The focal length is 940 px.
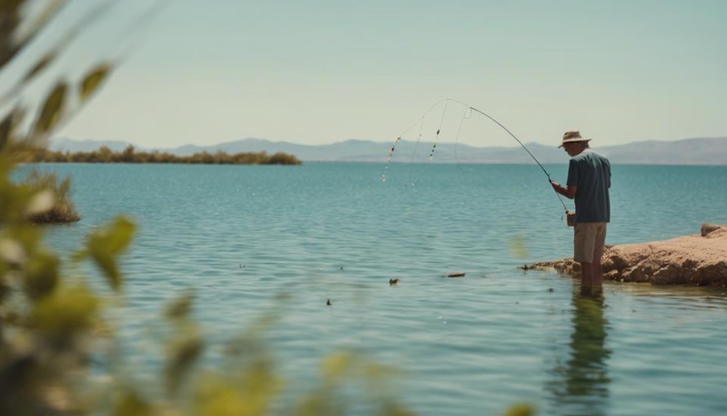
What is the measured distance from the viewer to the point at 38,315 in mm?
1546

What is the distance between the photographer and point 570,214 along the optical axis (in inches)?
516

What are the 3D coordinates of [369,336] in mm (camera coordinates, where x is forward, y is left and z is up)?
(9568, -62, -1305)

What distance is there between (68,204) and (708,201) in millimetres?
47324

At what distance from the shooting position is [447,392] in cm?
719

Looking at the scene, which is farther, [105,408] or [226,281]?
[226,281]

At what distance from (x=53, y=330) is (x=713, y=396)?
6697 mm

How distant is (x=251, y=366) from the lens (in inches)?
68.5

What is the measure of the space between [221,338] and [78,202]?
37.1 meters

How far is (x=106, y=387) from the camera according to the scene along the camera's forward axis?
81.9 inches

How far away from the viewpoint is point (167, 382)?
1732 millimetres

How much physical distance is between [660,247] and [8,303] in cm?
1338

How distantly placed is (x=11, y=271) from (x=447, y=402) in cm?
540

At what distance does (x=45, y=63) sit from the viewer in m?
1.97

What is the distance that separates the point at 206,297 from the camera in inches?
483

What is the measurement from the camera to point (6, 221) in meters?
1.80

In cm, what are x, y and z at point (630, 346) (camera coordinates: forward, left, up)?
(922, -261, -135)

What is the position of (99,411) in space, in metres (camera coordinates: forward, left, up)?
(2.12, 0.60, -0.46)

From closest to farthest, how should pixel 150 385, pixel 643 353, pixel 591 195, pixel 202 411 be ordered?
1. pixel 202 411
2. pixel 150 385
3. pixel 643 353
4. pixel 591 195

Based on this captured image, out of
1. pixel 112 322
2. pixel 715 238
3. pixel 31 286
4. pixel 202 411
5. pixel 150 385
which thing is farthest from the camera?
pixel 715 238

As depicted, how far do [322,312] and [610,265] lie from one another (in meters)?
5.77

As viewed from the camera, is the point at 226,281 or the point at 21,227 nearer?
the point at 21,227

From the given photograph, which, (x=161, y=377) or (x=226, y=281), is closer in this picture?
(x=161, y=377)
